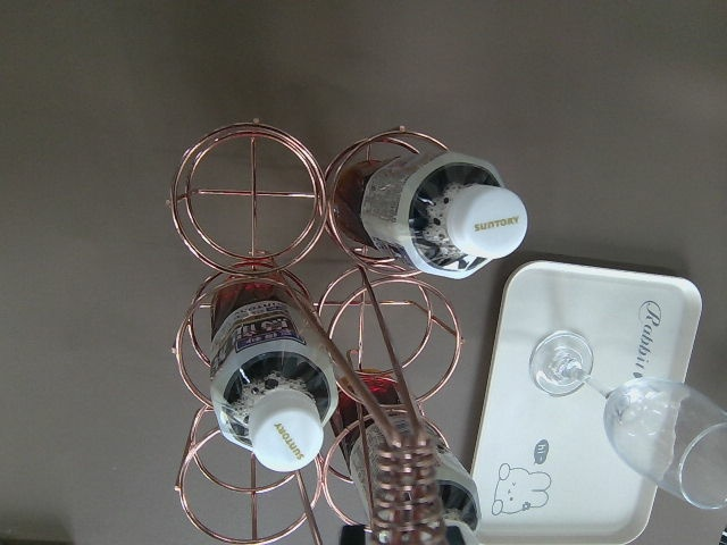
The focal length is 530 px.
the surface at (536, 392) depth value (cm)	54.4
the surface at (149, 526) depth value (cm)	49.6
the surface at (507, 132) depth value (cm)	48.7
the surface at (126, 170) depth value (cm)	43.4
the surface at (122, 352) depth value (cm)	46.1
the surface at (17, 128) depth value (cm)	41.4
